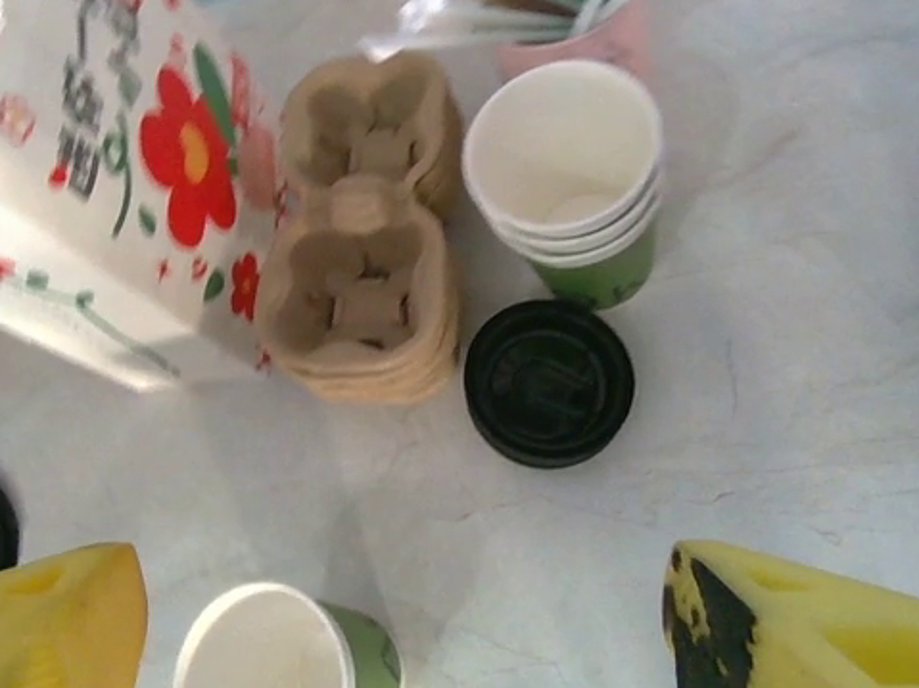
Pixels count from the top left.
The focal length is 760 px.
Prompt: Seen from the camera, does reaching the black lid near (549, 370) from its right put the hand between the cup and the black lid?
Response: No

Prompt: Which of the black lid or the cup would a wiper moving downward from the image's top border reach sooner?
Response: The black lid

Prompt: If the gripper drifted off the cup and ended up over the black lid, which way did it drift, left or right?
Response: Right

